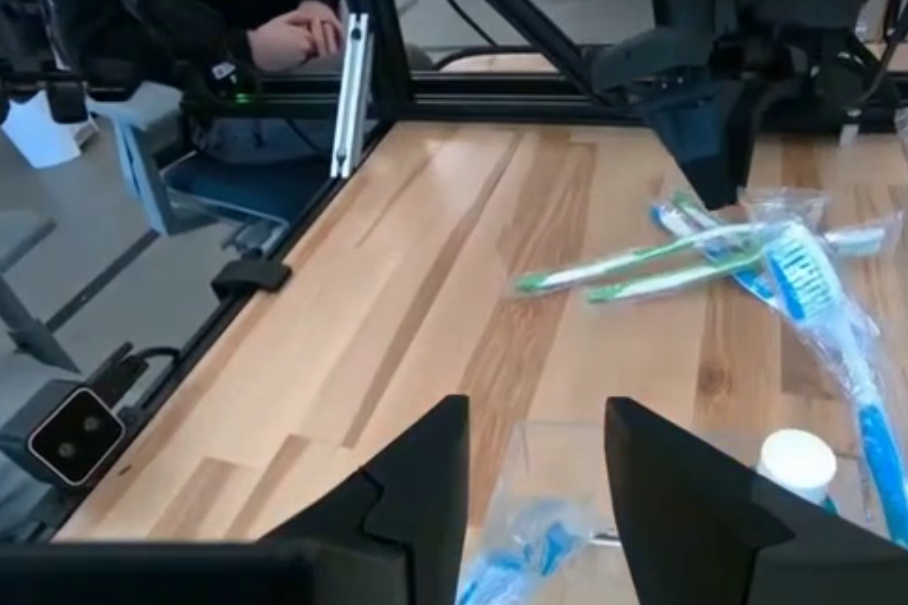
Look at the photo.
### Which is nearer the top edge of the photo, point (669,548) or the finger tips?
The finger tips are nearer the top of the photo than point (669,548).

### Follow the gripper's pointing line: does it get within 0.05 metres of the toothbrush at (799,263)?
no

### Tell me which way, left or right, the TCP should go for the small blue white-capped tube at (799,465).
The answer is right.

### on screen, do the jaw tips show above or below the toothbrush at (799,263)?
In the 2D image, the jaw tips are below the toothbrush at (799,263).

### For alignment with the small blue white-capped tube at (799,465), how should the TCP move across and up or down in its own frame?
Go 9 centimetres to the right and 6 centimetres down.

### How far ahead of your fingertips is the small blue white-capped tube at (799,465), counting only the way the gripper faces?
Approximately 7 centimetres.

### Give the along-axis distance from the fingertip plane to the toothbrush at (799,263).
9 centimetres or so.

